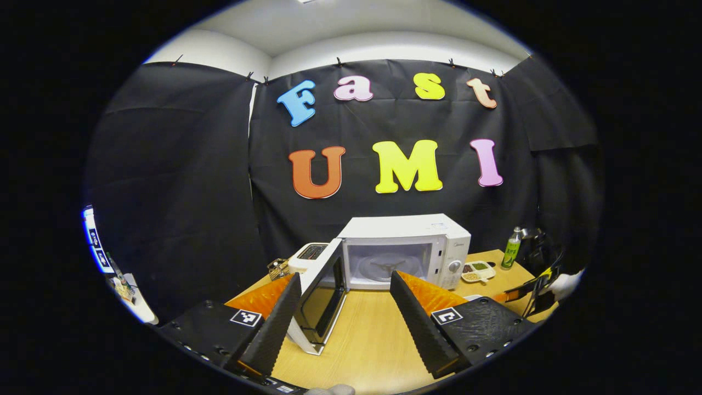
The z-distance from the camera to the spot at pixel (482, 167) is 69.9 centimetres.
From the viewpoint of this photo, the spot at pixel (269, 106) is 86.0 centimetres away.
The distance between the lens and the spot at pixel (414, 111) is 76.2 centimetres.
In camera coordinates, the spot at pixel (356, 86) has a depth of 78.8 centimetres.
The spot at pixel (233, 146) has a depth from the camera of 76.7 centimetres.
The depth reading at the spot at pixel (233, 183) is 77.5 centimetres.
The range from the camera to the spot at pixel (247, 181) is 84.6 centimetres.
